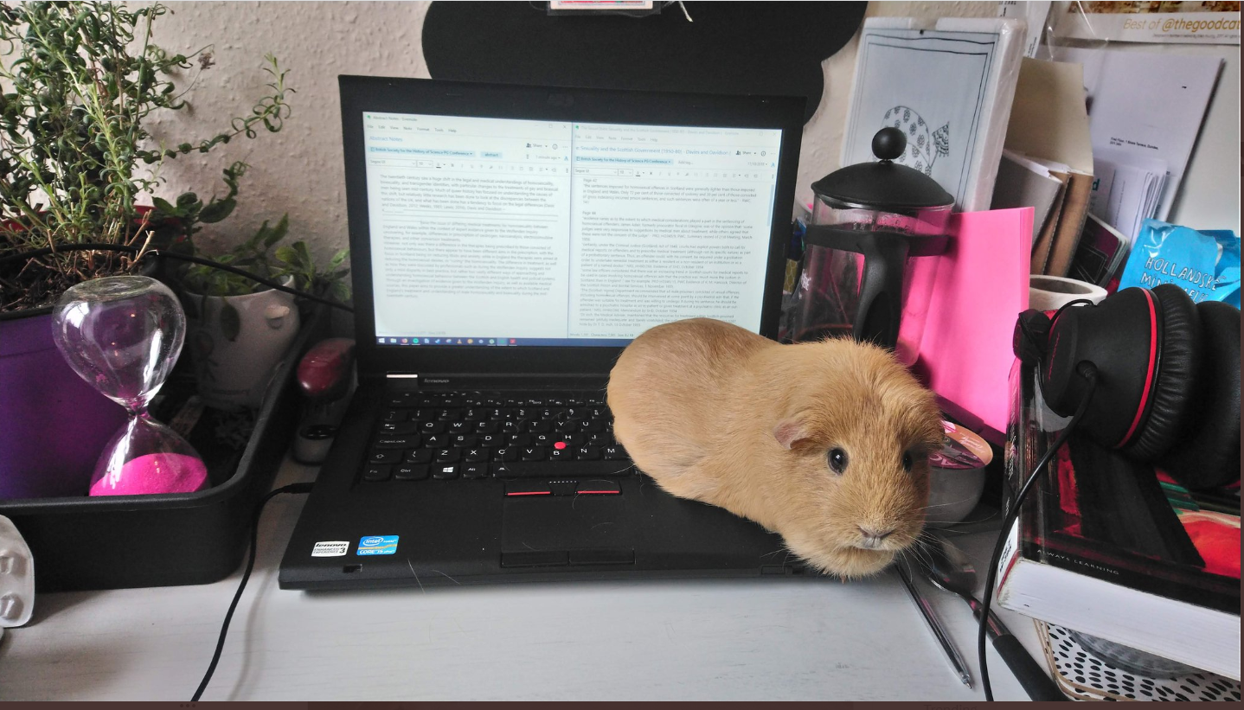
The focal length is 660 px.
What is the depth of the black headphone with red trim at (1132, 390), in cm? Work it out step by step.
Edges: (1014, 352), (1240, 352)
True size ~ 14.6 cm
Apparent size = 1240 - 1014 = 226 px
Distance from the camera = focal length * true size / apparent size = 660 * 14.6 / 226 = 42.6 cm
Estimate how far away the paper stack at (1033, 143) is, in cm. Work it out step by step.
Edges: (1070, 62), (1032, 274)
True size ~ 22.5 cm
Apparent size = sqrt((1070 - 1032)**2 + (274 - 62)**2) = 215 px
Distance from the camera = focal length * true size / apparent size = 660 * 22.5 / 215 = 69.1 cm
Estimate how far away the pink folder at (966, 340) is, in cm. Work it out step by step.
Edges: (1025, 207), (984, 438)
True size ~ 22.2 cm
Apparent size = sqrt((1025 - 984)**2 + (438 - 207)**2) = 235 px
Distance from the camera = focal length * true size / apparent size = 660 * 22.2 / 235 = 62.3 cm
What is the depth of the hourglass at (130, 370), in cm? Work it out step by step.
Edges: (112, 276), (143, 494)
True size ~ 15.9 cm
Apparent size = sqrt((143 - 112)**2 + (494 - 276)**2) = 220 px
Distance from the camera = focal length * true size / apparent size = 660 * 15.9 / 220 = 47.7 cm
